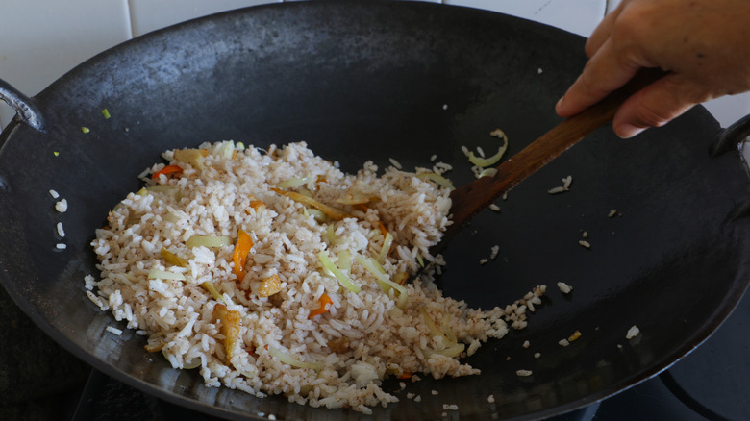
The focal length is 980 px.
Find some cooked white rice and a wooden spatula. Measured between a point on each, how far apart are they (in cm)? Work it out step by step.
Cooked white rice: at (293, 257), depth ≈ 52.5 cm
Wooden spatula: at (539, 154), depth ≈ 53.8 cm
Difference in the image plane ≈ 14.5 cm
Depth difference = 53.8 - 52.5 = 1.3 cm
Straight-line distance = √(difference in the image plane² + depth difference²) = √(14.5² + 1.3²) = 14.6 cm
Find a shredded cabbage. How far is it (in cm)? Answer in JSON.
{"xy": [383, 279], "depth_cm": 54.5}
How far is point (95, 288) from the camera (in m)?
0.518
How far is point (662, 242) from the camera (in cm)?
53.1
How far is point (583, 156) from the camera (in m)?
0.593
